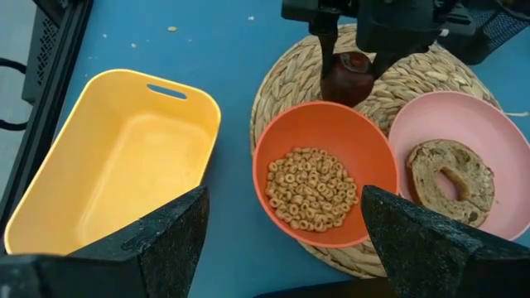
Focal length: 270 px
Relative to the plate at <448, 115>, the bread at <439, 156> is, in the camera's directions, 3.3 centimetres to the left, 5.5 centimetres down and 3.1 centimetres back.
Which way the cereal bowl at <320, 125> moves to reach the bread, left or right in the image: right.
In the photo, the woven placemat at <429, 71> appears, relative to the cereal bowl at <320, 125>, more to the right.
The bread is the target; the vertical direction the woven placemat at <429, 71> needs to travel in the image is down.
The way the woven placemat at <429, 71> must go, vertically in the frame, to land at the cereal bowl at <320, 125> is down.
